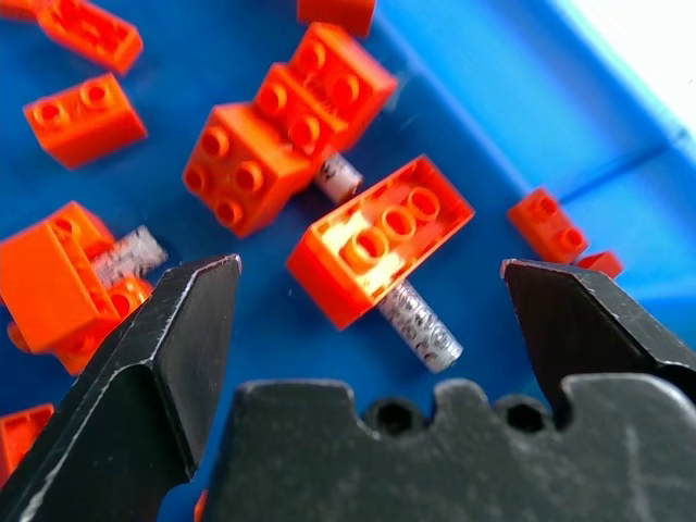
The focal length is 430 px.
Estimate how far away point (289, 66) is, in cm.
14.2
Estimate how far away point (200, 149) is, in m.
0.136
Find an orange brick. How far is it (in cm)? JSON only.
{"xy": [85, 122], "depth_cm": 13.9}
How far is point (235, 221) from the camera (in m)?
0.138
